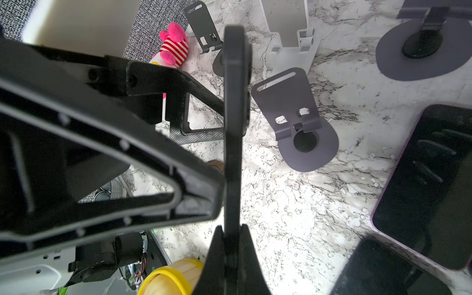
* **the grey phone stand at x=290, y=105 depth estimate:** 19.5 cm
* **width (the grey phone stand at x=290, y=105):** 5.7 cm
